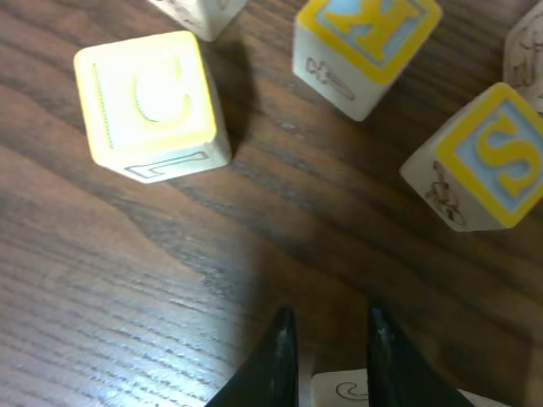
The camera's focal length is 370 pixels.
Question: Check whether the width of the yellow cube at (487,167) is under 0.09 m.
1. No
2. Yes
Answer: 2.

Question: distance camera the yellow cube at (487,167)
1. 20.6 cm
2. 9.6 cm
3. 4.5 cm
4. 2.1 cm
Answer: 2.

